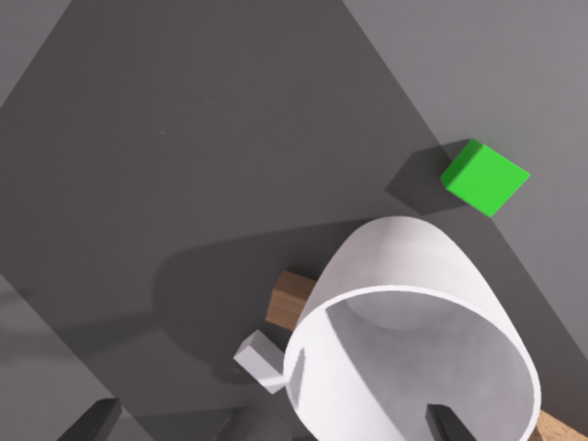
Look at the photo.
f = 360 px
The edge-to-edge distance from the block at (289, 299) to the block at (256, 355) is 32 millimeters.
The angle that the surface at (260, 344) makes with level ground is 90°.
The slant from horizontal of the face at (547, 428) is 90°.
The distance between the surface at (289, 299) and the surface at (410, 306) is 75 millimeters.
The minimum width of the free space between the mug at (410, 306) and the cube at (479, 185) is 20 millimeters.
